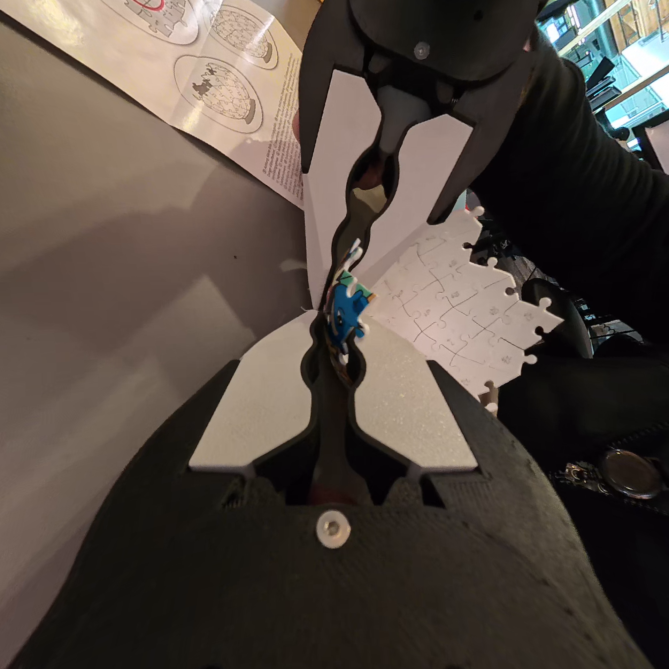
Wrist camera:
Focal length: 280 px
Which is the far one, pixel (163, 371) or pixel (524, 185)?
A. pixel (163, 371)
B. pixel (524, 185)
B
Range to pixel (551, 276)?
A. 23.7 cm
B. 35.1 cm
B
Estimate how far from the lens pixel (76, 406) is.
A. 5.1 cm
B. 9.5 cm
B
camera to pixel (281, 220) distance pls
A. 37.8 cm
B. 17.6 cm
B
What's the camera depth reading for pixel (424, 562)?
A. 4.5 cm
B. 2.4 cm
A
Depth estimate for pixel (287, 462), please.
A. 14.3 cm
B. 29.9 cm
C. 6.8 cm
C
